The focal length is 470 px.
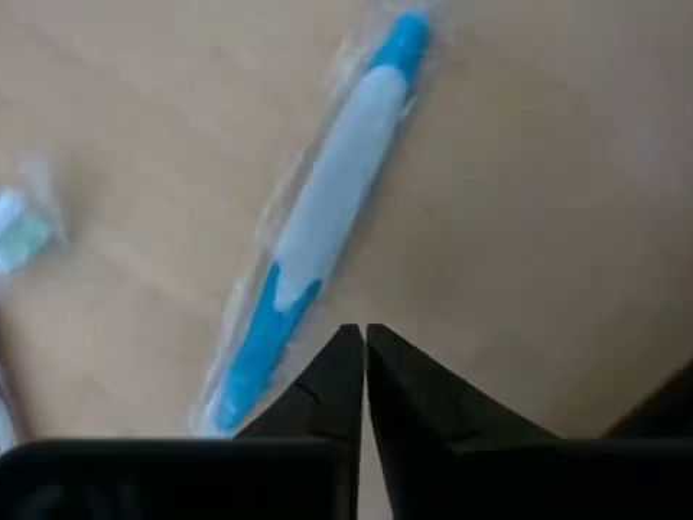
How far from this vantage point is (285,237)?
0.119m

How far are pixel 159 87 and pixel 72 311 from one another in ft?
0.266

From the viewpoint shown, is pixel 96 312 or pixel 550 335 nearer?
pixel 550 335

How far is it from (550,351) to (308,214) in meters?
0.068

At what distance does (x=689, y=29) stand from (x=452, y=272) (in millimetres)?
64

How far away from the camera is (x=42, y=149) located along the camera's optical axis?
12.7 centimetres

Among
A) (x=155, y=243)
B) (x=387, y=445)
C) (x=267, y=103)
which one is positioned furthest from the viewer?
(x=155, y=243)

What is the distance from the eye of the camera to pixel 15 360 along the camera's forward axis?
16.2cm

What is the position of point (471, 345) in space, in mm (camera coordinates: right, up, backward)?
(31, -22, -120)

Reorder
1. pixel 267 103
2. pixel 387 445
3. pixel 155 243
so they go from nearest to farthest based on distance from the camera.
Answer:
pixel 387 445 < pixel 267 103 < pixel 155 243

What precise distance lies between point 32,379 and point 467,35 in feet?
0.589

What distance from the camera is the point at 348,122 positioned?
10.7cm

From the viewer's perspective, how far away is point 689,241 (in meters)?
0.102

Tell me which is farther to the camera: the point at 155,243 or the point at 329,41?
the point at 155,243

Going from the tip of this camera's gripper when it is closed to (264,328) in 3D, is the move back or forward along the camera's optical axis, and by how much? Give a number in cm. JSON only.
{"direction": "forward", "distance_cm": 2.0}

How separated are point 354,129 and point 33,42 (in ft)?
0.290

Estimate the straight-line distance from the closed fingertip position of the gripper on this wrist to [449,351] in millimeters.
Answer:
27

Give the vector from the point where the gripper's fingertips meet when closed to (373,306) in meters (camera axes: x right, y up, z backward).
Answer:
(0.004, 0.007, -0.013)

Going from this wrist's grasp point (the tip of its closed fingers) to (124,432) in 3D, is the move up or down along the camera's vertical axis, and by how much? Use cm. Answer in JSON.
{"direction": "down", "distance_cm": 4.3}

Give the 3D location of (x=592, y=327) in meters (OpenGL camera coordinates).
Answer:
(0.057, -0.016, -0.112)

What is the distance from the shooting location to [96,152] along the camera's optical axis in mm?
124

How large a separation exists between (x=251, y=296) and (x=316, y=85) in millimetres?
59

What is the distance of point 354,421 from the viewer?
0.206 feet

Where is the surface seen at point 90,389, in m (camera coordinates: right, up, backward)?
(-0.091, -0.046, -0.158)

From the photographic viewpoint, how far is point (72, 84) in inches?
4.64

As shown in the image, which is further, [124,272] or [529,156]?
[124,272]

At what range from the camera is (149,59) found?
0.112 m
